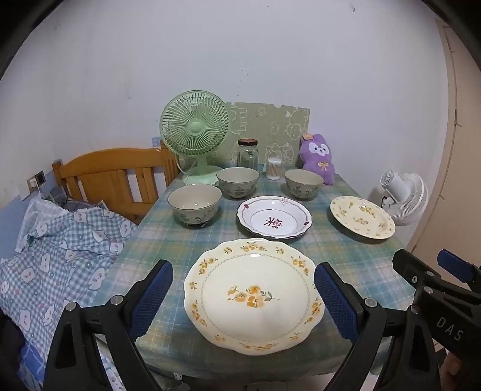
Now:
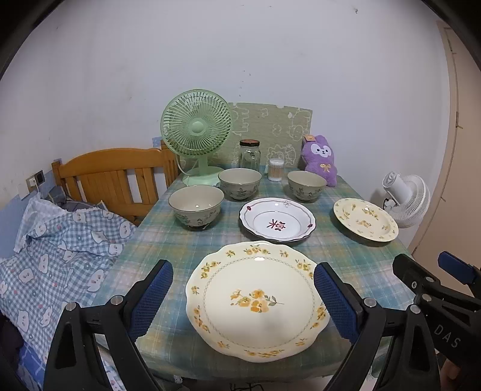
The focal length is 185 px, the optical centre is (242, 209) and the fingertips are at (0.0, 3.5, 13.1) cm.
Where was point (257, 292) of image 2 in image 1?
[253, 288]
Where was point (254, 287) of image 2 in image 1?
[250, 283]
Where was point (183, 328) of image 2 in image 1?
[182, 323]
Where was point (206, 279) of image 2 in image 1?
[204, 275]
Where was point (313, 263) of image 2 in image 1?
[308, 259]
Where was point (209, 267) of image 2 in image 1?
[206, 263]
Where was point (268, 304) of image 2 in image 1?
[263, 300]
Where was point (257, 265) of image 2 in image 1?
[254, 261]
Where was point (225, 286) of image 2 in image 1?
[222, 282]
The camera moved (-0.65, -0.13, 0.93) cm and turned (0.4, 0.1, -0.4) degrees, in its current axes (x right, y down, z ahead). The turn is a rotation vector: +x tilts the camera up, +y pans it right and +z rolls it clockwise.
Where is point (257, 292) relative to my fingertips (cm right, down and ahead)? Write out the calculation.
In image 1: (253, 288)
Lens distortion: small
With the camera's turn undone = (253, 288) rotated by (-0.4, -0.1, 0.4) degrees = (252, 290)
Parallax in x = 252 - 257 = -5 px, too small to triangulate
Estimated depth: about 26.9 cm
Right of the camera: about 2.4 cm
Down from the camera: about 13.0 cm
From the fingertips = (right, down, depth) - fingertips = (2.4, 13.0, 26.9) - (0.0, 3.5, 13.1) = (2.4, 9.5, 13.8) cm
Would the fingertips close on that exact spot? no
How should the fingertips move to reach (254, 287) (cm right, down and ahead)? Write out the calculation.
In image 1: (250, 283)
Lens distortion: small
With the camera's turn undone = (250, 283) rotated by (-0.4, -0.1, 0.4) degrees = (249, 285)
Parallax in x = 249 - 254 = -5 px, too small to triangulate
Estimated depth: about 27.6 cm
Right of the camera: about 1.9 cm
Down from the camera: about 12.5 cm
From the fingertips = (right, down, depth) - fingertips = (1.9, 12.5, 27.6) - (0.0, 3.5, 13.1) = (1.9, 9.0, 14.5) cm
Would the fingertips close on that exact spot? no
